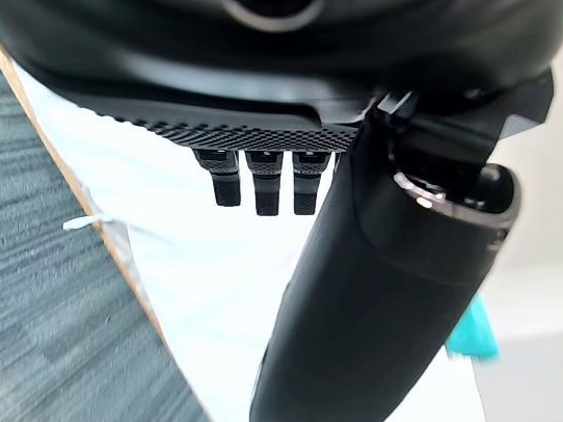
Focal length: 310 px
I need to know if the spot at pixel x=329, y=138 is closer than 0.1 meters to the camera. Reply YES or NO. YES
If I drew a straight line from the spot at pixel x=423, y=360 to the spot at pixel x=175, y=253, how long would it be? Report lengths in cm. 30 centimeters
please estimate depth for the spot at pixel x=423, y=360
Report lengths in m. 0.07 meters
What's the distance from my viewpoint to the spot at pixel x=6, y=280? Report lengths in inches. 23 inches
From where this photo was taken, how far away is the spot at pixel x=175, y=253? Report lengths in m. 0.33 meters
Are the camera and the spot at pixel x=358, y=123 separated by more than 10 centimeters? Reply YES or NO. NO
